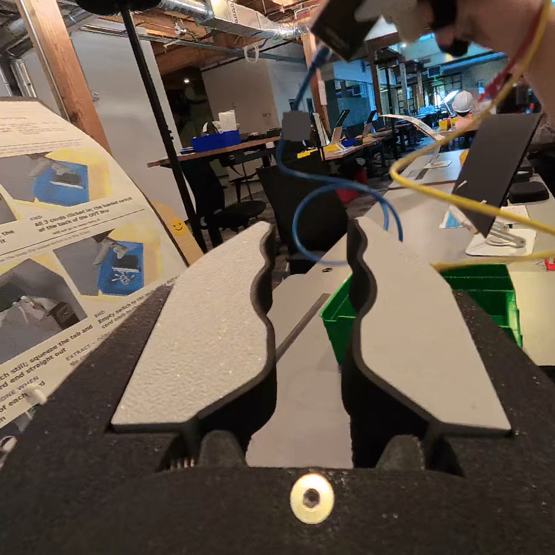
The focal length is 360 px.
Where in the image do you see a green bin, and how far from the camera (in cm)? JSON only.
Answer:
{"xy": [485, 287], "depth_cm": 62.2}

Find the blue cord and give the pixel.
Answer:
(295, 220)

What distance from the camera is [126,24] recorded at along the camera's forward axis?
1814 millimetres

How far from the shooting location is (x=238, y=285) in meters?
0.096

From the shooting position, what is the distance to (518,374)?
0.069m

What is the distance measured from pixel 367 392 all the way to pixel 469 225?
0.981 metres

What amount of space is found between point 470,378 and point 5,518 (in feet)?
0.255

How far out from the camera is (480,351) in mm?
74

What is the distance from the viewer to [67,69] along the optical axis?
2672 mm

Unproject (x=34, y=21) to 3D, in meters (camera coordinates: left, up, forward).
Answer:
(1.632, 1.771, 2.518)

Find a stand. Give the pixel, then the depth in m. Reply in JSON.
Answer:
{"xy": [495, 172], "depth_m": 0.824}

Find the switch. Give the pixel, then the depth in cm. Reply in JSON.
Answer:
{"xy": [340, 20], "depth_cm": 30.3}

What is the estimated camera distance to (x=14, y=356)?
14.06 inches

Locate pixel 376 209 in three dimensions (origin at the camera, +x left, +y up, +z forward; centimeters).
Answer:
(-49.7, 33.9, 167.4)

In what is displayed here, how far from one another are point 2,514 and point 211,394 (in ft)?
0.103

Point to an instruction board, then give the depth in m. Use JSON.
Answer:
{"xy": [5, 237], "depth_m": 0.380}

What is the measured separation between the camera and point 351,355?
7.8cm

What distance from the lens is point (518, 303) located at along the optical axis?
2.147ft
